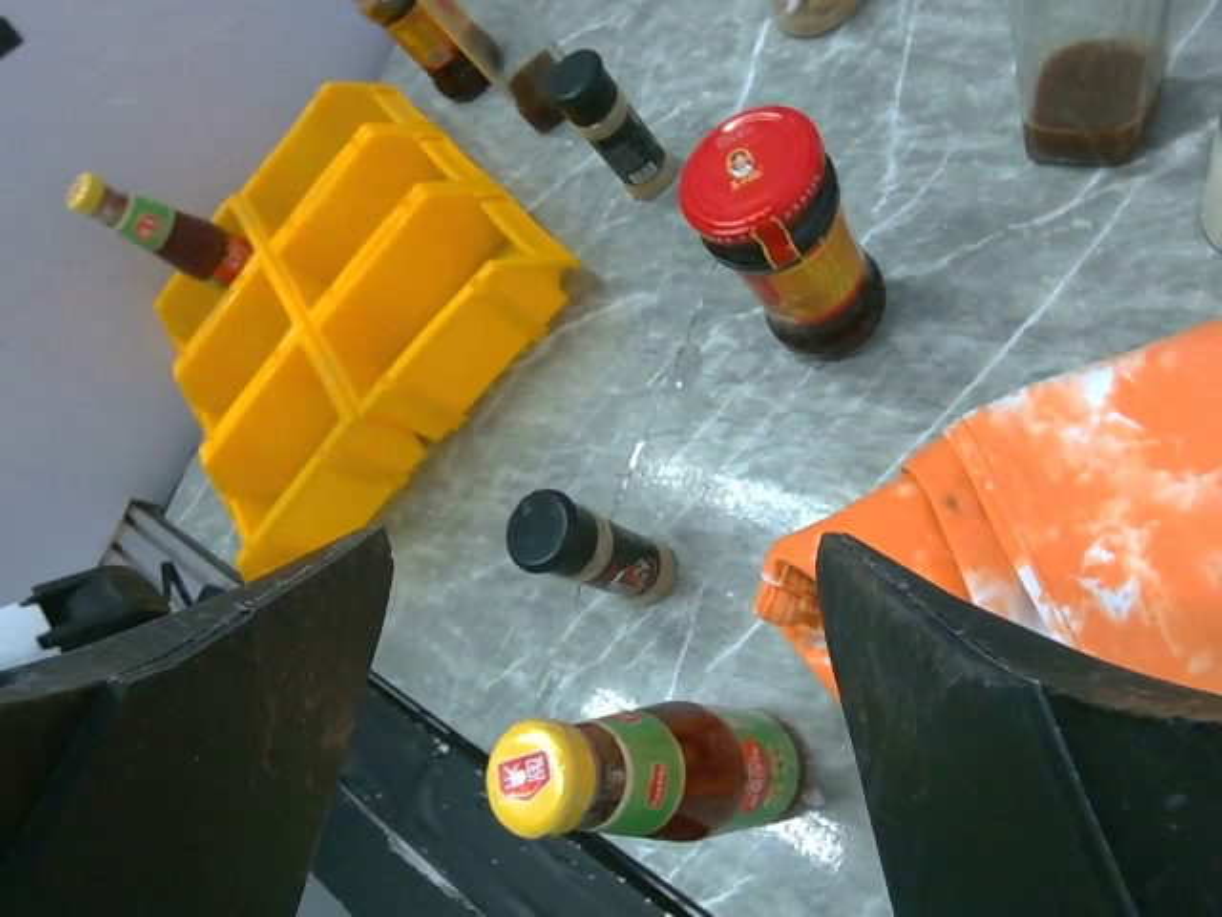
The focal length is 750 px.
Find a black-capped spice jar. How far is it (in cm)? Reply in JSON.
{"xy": [558, 535], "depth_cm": 34.7}
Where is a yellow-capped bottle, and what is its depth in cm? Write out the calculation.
Pixel: (184, 239)
Opposite edges: (147, 248), (168, 207)
Size in the image = sqrt((168 - 147)^2 + (248 - 207)^2) = 46 px
Real size: about 3.9 cm
Distance from the camera = focal length * real size / size in the image = 750 * 3.9 / 46 = 63.6 cm
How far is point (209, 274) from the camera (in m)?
0.661
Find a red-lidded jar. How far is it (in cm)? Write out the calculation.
Pixel: (757, 186)
Opposite edges: (725, 267), (841, 209)
Size in the image = sqrt((841 - 725)^2 + (267 - 209)^2) = 130 px
Real size: about 5.6 cm
Distance from the camera = focal length * real size / size in the image = 750 * 5.6 / 130 = 32.3 cm
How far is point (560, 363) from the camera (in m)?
0.529
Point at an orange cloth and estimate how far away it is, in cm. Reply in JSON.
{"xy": [1062, 507], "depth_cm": 30.7}
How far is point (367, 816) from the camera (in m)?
0.482
